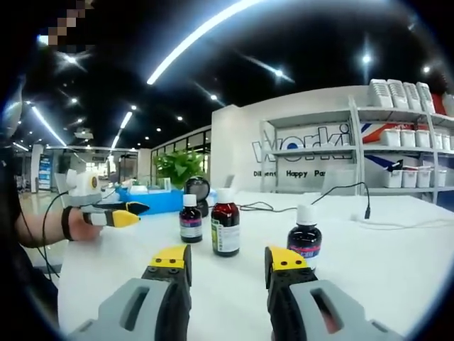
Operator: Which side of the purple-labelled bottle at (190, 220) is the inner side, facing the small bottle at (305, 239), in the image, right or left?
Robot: Right.
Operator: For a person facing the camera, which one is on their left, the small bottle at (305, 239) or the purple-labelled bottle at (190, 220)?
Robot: The small bottle.
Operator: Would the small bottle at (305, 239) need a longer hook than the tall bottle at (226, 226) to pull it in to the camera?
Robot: No.
